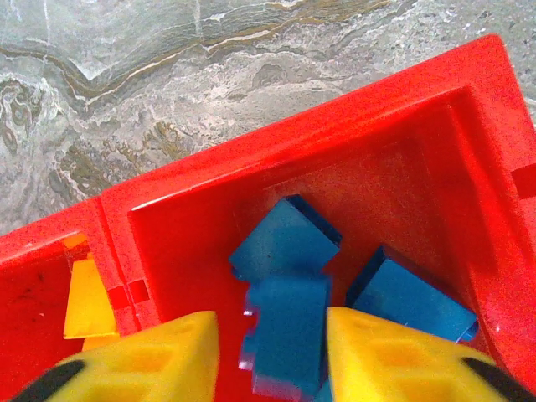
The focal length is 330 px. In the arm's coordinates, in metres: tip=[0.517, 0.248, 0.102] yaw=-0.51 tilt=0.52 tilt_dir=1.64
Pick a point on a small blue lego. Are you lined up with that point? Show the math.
Small blue lego: at (293, 242)
Going straight down, the gripper lands at: (283, 311)
Error right in the image ~ -0.004 m
Error up in the image ~ 0.017 m
Image right, in the arm's axes = (cos(yaw), sin(yaw)) = (cos(-0.51), sin(-0.51)) = (0.873, -0.488)
Image up, in the arm's axes = (-sin(yaw), cos(yaw)) = (0.488, 0.873)
Move = error right * image right + error up * image up = -0.004 * (0.873, -0.488) + 0.017 * (0.488, 0.873) = (0.005, 0.017) m
New position = tip + move = (0.517, 0.248) + (0.005, 0.017) = (0.522, 0.265) m
Length of the move = sqrt(0.005**2 + 0.017**2) = 0.018 m
Lined up (within 0.02 m)? 0.018 < 0.02, so yes
